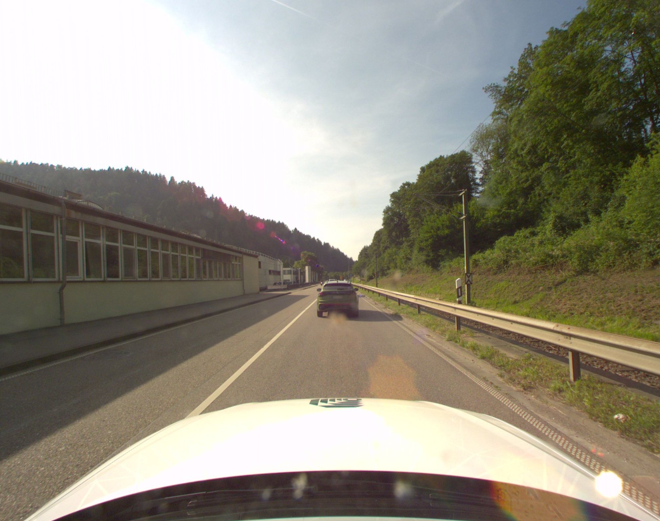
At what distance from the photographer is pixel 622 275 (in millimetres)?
15100

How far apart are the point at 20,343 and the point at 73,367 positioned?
10.1ft

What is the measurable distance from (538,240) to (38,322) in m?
31.2

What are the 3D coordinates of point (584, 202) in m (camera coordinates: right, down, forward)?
(21.57, -4.74, 27.22)

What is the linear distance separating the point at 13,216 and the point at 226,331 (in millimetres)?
8000

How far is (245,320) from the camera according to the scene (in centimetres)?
1199

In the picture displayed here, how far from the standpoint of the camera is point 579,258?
61.9 ft

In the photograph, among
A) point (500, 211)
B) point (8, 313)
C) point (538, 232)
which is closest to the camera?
point (8, 313)

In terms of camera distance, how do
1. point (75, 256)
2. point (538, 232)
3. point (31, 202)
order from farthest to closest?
point (538, 232), point (75, 256), point (31, 202)

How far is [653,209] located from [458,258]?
29.4 metres

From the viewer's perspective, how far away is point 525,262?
79.9 feet

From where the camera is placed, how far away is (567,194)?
3042 centimetres

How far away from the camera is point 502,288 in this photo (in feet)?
78.0

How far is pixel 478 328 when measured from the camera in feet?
31.8

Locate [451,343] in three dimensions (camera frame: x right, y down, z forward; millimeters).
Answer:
(2726, 1856, 7051)

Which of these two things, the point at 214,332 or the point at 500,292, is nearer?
the point at 214,332

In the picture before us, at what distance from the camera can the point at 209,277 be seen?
22.5 m

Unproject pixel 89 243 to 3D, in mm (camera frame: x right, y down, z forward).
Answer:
(-9267, -634, 12399)

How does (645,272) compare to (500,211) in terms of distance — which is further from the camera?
(500,211)

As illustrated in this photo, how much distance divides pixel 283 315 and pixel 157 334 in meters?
5.43

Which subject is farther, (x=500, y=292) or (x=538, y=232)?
(x=538, y=232)

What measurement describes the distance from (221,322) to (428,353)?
310 inches

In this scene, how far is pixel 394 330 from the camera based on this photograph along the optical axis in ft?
30.9
